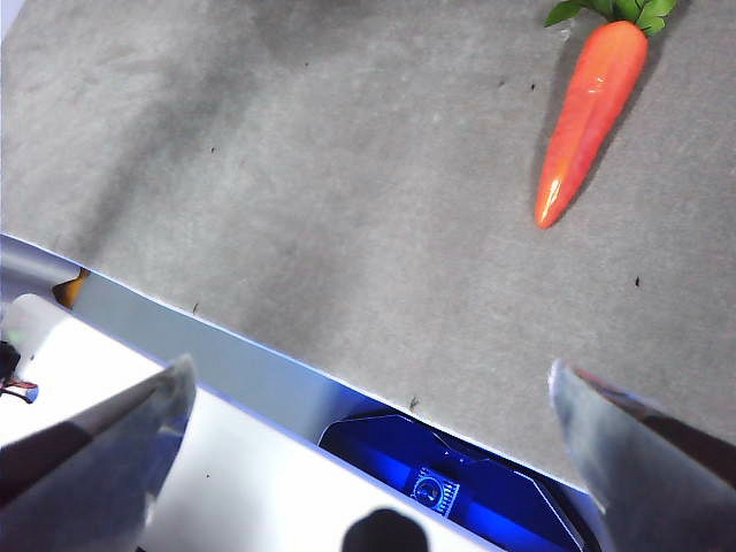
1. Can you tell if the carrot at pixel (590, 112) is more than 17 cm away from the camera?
yes
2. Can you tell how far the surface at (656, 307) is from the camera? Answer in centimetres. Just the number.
31.2
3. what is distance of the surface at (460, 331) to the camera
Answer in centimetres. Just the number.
35.6
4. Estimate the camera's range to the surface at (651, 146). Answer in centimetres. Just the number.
33.9
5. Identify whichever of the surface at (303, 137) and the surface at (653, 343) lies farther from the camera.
surface at (303, 137)
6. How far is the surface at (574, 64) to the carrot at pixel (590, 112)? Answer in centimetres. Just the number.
6.7
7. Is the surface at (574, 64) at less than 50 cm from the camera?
yes
